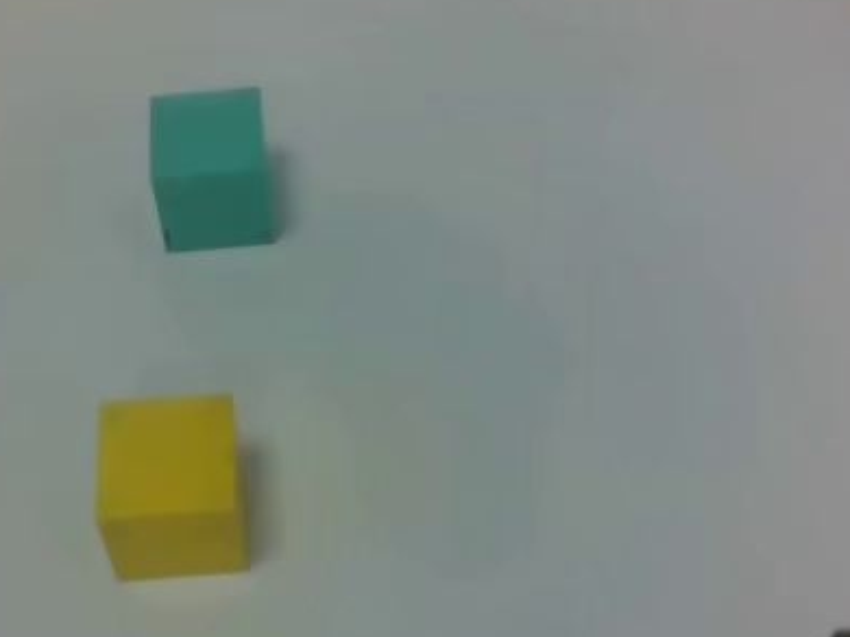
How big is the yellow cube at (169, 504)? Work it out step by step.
True span ~ 5.1 cm
Opposite edges: (160, 400), (175, 574)
Apparent span = sqrt((175 - 160)**2 + (574 - 400)**2) = 175 px
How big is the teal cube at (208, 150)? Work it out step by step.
True span ~ 5.4 cm
Opposite edges: (203, 91), (217, 248)
Apparent span = sqrt((217 - 203)**2 + (248 - 91)**2) = 158 px
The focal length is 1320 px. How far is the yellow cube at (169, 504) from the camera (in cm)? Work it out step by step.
Distance from the camera = focal length * true span / apparent span = 1320 * 5.1 / 175 = 38.5 cm
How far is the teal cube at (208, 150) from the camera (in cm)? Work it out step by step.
Distance from the camera = focal length * true span / apparent span = 1320 * 5.4 / 158 = 45.1 cm
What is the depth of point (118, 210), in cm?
48.5
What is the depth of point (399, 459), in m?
0.414
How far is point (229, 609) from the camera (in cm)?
38.4
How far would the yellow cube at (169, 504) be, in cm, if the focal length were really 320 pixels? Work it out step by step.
Distance from the camera = focal length * true span / apparent span = 320 * 5.1 / 175 = 9.3 cm
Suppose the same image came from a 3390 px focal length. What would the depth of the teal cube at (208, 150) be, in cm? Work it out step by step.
Distance from the camera = focal length * true span / apparent span = 3390 * 5.4 / 158 = 115.9 cm
